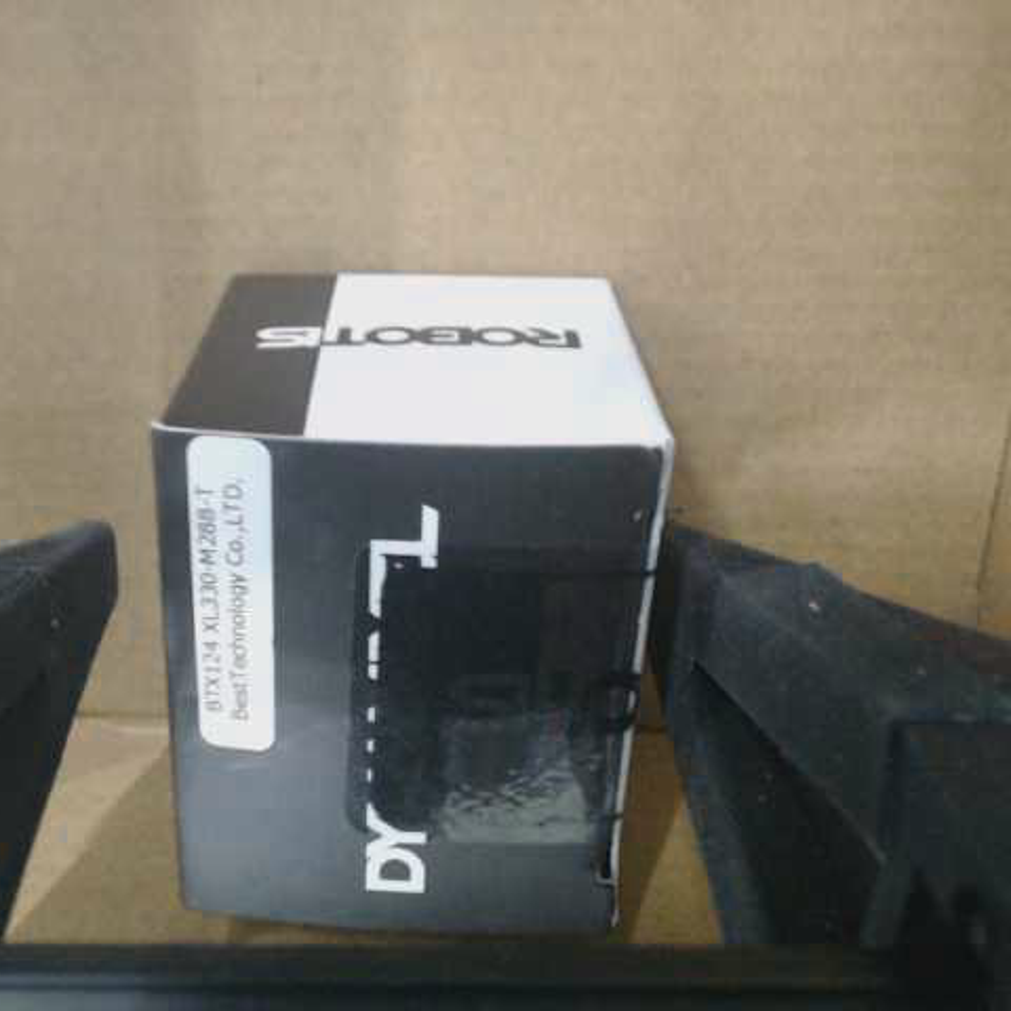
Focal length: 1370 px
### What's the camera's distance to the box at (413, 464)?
4.9 in

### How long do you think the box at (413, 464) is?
3.0 in

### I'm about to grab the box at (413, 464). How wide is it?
1.8 in

